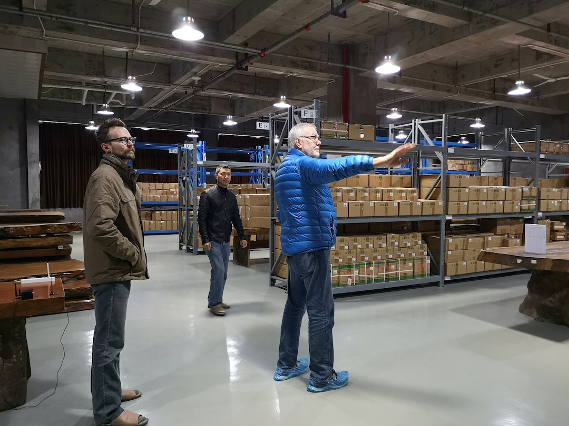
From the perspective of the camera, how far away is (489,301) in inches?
230

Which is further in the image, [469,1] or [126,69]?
[126,69]

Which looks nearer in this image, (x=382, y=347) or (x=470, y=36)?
(x=382, y=347)

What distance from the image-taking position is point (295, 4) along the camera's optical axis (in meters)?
7.59

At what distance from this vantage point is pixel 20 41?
5.60 m

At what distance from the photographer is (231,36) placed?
8.02 metres

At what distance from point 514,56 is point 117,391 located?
1125 cm

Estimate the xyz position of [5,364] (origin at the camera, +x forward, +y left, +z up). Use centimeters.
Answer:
(279, 186, -101)

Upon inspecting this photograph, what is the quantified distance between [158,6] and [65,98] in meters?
6.46

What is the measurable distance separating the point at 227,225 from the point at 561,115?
48.3ft

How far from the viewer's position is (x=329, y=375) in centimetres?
315

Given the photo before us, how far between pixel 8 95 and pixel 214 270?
24.7ft

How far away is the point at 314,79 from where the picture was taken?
11258 millimetres

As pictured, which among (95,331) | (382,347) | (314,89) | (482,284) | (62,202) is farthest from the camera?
(62,202)

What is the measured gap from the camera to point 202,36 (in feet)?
18.1

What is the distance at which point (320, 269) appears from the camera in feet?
10.00

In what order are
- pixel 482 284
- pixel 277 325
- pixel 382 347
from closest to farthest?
pixel 382 347 → pixel 277 325 → pixel 482 284

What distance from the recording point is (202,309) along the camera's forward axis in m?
5.40

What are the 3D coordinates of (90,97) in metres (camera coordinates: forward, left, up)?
(12.82, 5.94, 3.55)

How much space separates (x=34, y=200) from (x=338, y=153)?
8.05 meters

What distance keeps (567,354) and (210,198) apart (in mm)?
4081

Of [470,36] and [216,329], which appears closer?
[216,329]

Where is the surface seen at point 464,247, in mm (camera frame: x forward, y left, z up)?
(6969, -2990, -582)
